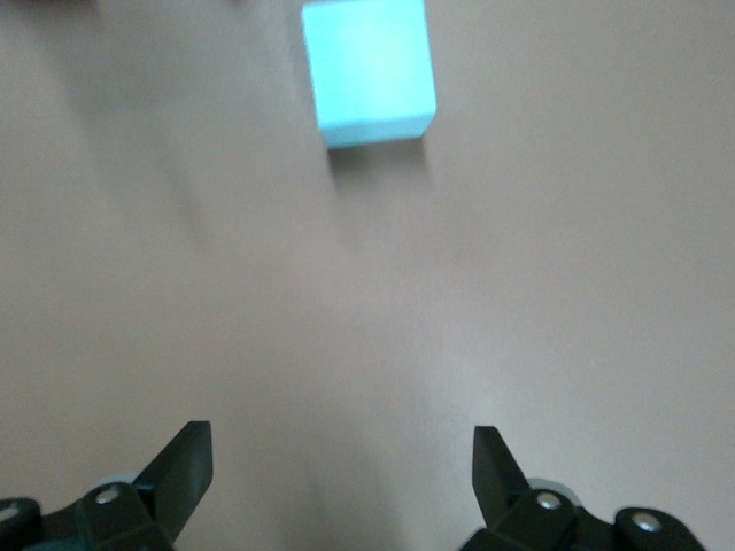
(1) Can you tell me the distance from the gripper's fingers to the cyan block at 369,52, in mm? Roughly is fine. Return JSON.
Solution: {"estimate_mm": 186}
